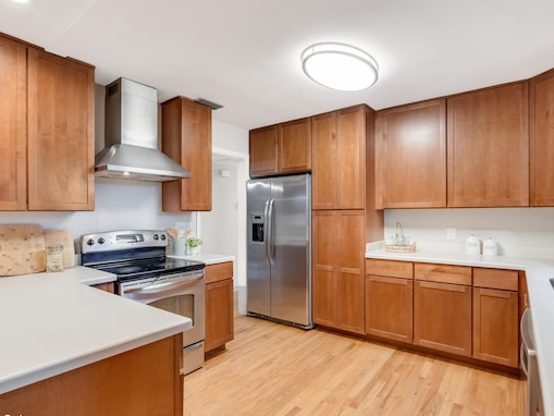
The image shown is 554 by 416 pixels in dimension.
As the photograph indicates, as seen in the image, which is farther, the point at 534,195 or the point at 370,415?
the point at 534,195

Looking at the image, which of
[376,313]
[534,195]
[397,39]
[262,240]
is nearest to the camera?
[397,39]

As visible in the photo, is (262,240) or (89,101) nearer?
(89,101)

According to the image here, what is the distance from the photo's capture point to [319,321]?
355 centimetres

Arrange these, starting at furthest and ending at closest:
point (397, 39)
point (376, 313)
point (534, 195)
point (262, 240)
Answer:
point (262, 240), point (376, 313), point (534, 195), point (397, 39)

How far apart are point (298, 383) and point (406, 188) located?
204cm

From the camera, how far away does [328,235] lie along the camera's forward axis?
351 cm

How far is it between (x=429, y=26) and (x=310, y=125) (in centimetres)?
183

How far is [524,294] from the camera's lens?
7.87 ft

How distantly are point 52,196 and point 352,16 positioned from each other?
2.12 meters

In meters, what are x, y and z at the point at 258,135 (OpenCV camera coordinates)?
(-0.23, -0.90, 4.08)

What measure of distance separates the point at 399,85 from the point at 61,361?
9.44 feet

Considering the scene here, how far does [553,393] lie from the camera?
0.78 metres

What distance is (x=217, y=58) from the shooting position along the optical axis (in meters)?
2.23

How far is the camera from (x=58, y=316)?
1.25 metres

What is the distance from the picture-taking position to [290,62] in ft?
7.57

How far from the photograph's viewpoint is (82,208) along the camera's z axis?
7.40 feet

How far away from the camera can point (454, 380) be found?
2562mm

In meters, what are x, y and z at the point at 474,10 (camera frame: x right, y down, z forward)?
(1.02, -1.02, 1.75)

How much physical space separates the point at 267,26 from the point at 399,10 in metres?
0.71

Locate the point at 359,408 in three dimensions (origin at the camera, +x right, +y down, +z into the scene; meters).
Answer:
(0.54, 1.31, 2.17)

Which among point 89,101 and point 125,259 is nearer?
point 89,101

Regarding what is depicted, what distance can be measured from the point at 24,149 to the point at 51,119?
26cm
